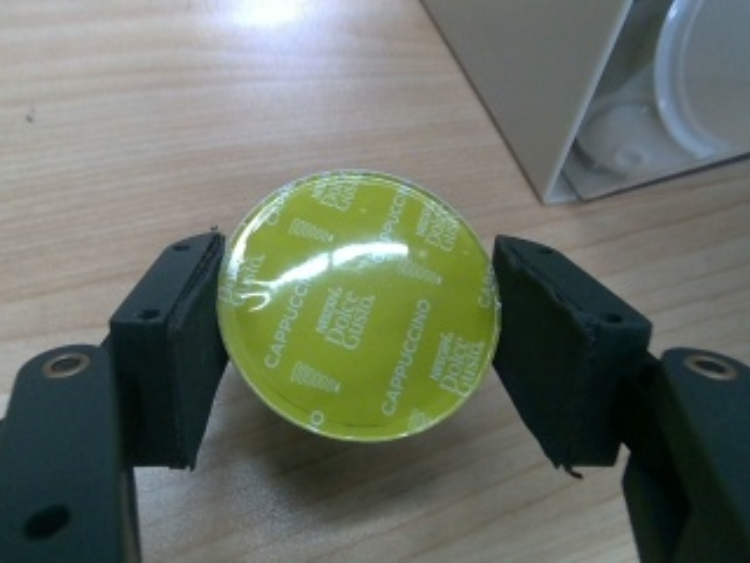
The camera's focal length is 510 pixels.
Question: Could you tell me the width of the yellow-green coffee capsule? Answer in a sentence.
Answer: To fit around the yellow-green coffee capsule, the fingers should spread 4.8 centimetres.

